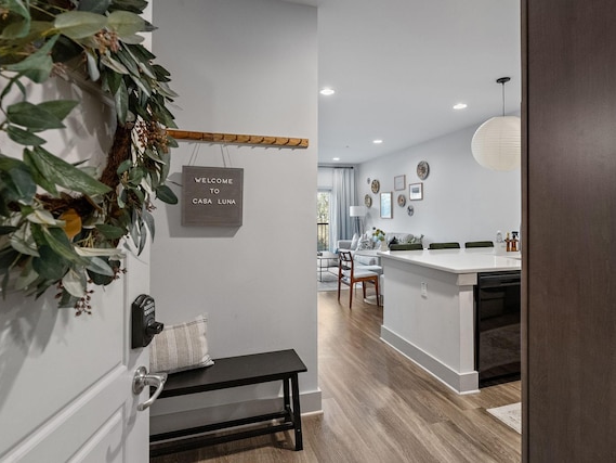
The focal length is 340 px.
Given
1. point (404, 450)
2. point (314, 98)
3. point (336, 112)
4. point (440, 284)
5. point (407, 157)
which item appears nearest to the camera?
point (404, 450)

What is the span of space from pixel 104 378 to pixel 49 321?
0.85ft

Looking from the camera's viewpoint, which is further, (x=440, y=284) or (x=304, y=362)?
(x=440, y=284)

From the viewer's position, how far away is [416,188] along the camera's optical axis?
7.02 meters

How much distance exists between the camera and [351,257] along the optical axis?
199 inches

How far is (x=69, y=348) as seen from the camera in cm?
71

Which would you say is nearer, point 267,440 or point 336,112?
point 267,440

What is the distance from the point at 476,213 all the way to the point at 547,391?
16.2 ft

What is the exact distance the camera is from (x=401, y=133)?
20.0 feet

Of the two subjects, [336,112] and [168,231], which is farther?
[336,112]

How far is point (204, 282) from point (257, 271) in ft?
1.09

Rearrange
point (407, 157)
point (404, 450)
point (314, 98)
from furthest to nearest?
point (407, 157)
point (314, 98)
point (404, 450)

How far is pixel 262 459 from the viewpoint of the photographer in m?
1.86

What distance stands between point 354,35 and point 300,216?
1.60 meters

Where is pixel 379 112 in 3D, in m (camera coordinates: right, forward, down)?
(1.01, 4.80, -1.68)

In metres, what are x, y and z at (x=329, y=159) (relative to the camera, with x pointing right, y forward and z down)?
(0.56, 8.83, -1.85)

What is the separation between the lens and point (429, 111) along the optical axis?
4740mm

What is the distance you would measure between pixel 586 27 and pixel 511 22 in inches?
83.8

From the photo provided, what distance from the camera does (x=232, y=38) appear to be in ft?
7.01

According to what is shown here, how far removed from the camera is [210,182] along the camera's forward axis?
2062mm

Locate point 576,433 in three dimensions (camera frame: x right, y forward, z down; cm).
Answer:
(73, 93, 55)

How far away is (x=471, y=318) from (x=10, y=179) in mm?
2799

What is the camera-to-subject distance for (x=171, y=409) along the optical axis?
2.03 meters
